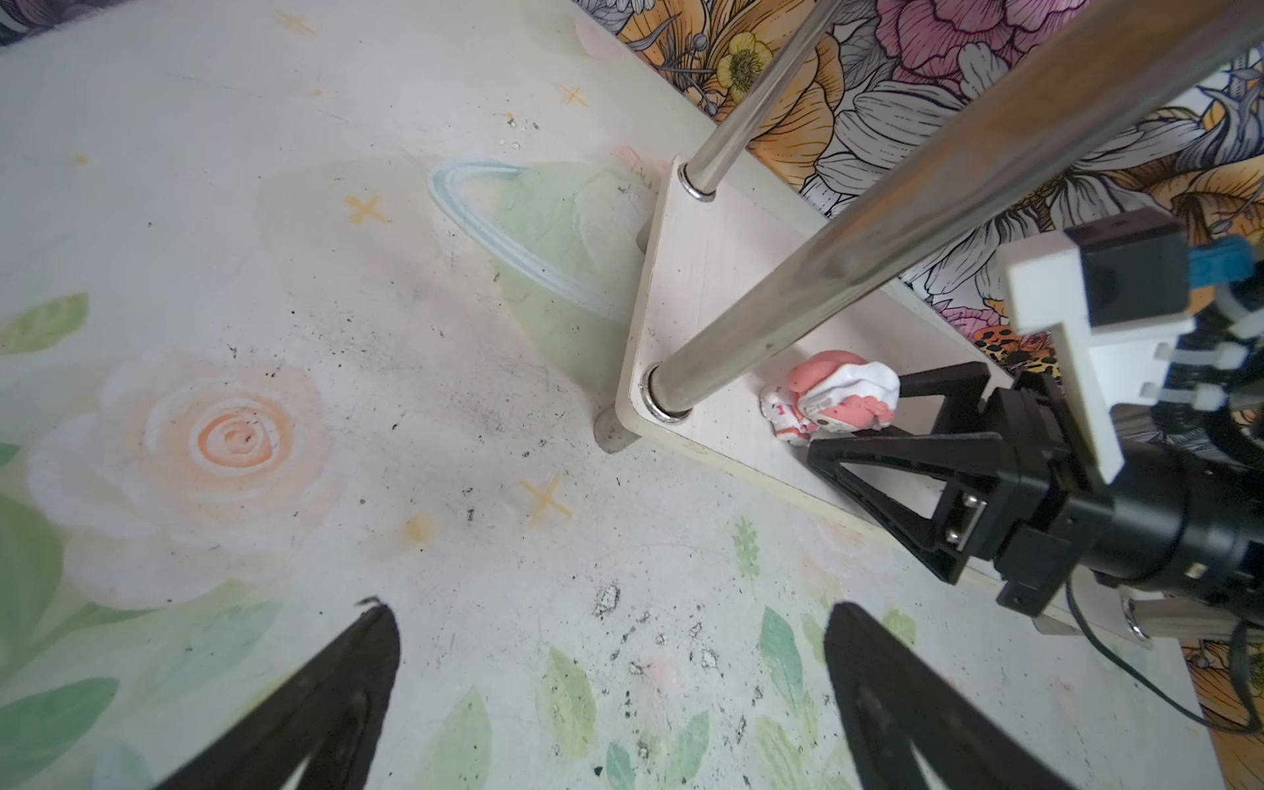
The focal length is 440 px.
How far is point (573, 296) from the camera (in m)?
0.30
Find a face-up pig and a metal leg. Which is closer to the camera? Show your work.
Face-up pig: pixel (840, 393), depth ~ 20.5 cm
Metal leg: pixel (1130, 53), depth ~ 8.3 cm
Depths: 8.3 < 20.5
Closer to the camera: metal leg
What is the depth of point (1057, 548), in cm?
17.5
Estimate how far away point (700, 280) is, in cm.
26.9
